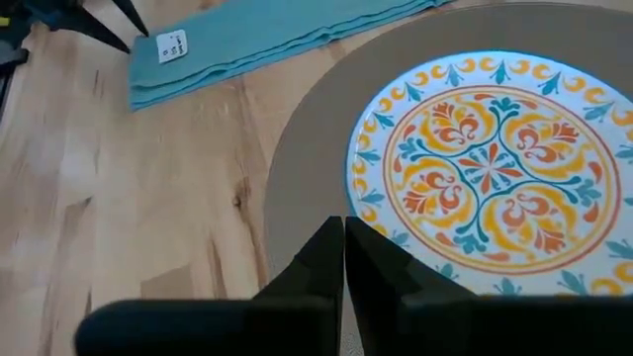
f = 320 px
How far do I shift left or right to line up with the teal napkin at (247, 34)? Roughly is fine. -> 9 centimetres to the left
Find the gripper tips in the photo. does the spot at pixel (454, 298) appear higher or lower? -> Lower
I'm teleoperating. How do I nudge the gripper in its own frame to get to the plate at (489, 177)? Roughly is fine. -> 11 centimetres to the right, then 2 centimetres down, then 11 centimetres forward
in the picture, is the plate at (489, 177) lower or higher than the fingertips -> Higher
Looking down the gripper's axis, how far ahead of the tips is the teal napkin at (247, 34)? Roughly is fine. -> Approximately 30 centimetres
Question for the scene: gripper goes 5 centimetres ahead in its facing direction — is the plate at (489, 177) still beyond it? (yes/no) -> Yes
